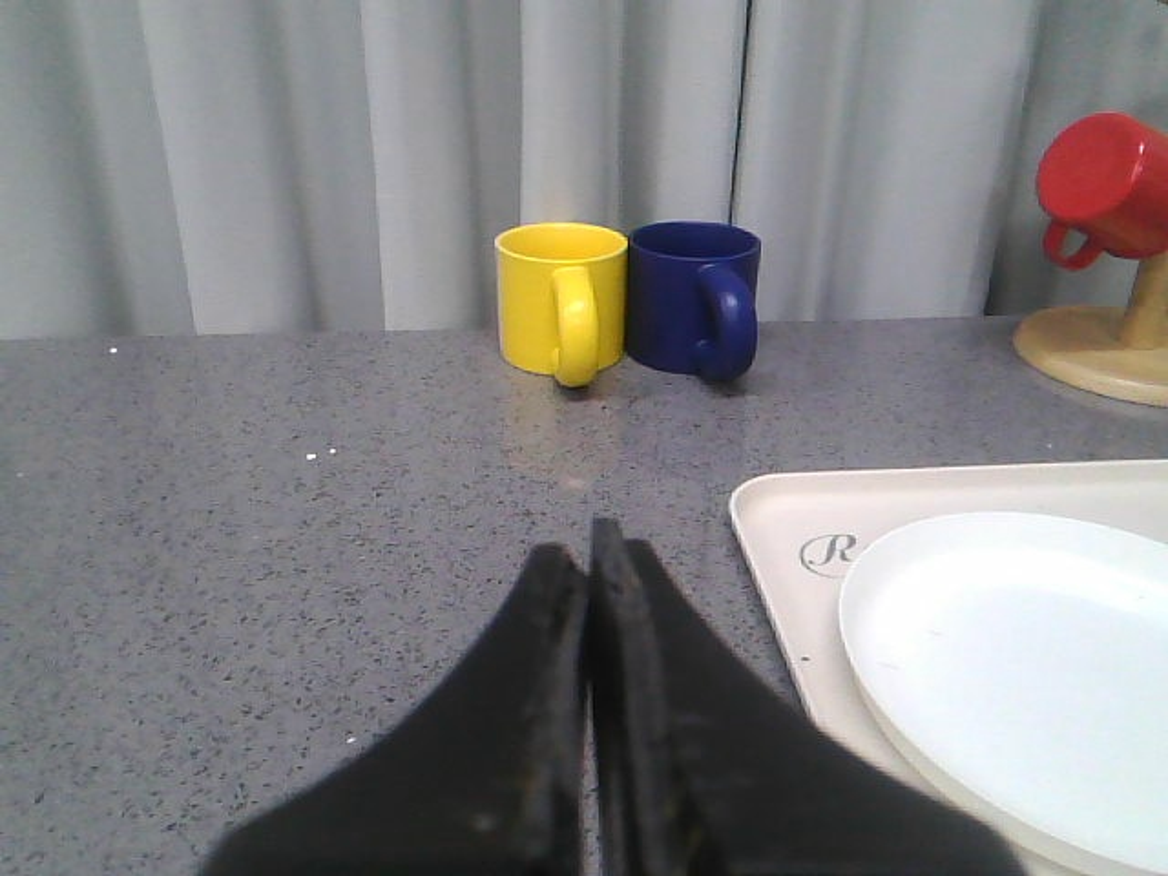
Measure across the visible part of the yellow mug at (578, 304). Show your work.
True size ≈ 8.4 cm
Edge pixels: (499, 304), (623, 304)
Size in the image = 623 - 499 = 124 px
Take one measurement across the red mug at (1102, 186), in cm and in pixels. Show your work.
True size ≈ 7.8 cm
Edge pixels: (1102, 114), (1102, 250)
Size in the image = 250 - 114 = 136 px
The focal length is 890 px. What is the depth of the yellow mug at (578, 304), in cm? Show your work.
Distance = focal length · true size / size in the image = 890 · 8.4 / 124 = 60.3 cm
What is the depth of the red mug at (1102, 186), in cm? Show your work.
Distance = focal length · true size / size in the image = 890 · 7.8 / 136 = 51.0 cm
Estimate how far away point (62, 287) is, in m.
0.657
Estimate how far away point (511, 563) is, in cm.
41.6
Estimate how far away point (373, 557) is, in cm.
41.9
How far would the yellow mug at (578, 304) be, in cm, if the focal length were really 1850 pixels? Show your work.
Distance = focal length · true size / size in the image = 1850 · 8.4 / 124 = 125.3 cm
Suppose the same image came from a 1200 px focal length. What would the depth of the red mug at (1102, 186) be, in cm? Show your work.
Distance = focal length · true size / size in the image = 1200 · 7.8 / 136 = 68.8 cm
